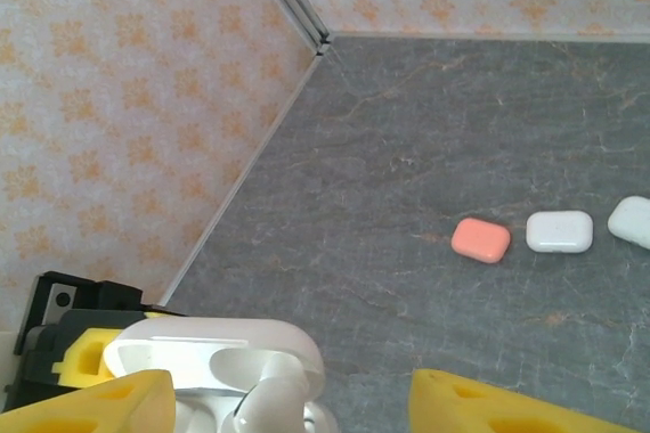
Question: Would a move to the left bring the gripper in line with the charging case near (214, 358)?
A: Yes B: No
Answer: A

Question: Would the tool's pointing direction hit within 1 inch of the earbud near (268, 417)?
A: No B: Yes
Answer: B

Question: Work out how far the charging case is from the camera's viewpoint.
A: 2 inches B: 4 inches
Answer: B

